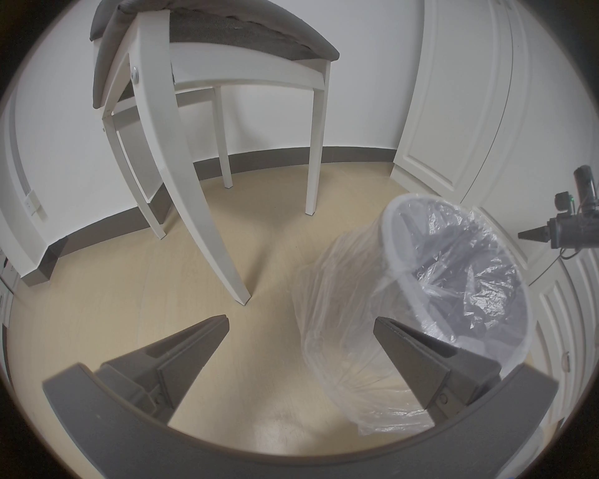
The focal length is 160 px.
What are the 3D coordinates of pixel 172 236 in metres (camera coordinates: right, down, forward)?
(-0.403, -0.011, 0.430)

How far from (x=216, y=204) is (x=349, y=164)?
2.424 feet

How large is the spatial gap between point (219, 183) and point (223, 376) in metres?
0.69

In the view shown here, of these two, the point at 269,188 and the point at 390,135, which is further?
the point at 390,135

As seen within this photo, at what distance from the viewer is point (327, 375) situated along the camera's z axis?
0.23 metres

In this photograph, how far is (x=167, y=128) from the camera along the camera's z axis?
0.08 metres

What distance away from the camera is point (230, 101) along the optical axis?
19.14 inches

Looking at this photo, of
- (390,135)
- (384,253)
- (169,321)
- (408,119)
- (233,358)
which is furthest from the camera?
(390,135)

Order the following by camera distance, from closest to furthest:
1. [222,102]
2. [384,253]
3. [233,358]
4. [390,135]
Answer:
[384,253] → [233,358] → [222,102] → [390,135]

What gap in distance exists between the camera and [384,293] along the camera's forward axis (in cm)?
11.0

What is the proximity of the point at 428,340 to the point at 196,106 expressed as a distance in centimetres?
83.1

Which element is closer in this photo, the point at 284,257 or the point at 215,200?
the point at 284,257

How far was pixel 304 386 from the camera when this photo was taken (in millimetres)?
217

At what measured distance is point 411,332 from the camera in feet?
0.21

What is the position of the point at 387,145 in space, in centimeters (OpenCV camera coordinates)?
(56.2, -60.2, 86.1)

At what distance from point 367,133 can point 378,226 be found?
912 mm

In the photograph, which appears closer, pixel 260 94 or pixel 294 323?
pixel 294 323

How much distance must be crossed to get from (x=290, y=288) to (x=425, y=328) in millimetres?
291

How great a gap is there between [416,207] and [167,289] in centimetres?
51.4

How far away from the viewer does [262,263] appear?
38.5 centimetres

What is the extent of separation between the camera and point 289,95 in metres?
0.54

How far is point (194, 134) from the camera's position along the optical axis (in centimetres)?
52.5

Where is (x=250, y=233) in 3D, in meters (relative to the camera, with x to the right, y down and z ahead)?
(-0.139, -0.020, 0.454)
